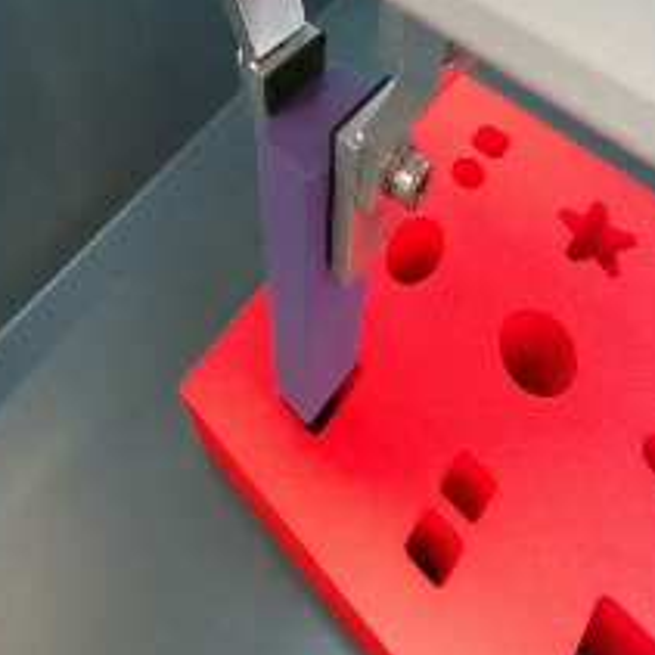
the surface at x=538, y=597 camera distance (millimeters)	188
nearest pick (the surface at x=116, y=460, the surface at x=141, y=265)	surface at x=116, y=460
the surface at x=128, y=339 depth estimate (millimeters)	284
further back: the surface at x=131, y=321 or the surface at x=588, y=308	surface at x=131, y=321
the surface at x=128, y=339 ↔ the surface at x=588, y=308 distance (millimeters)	249
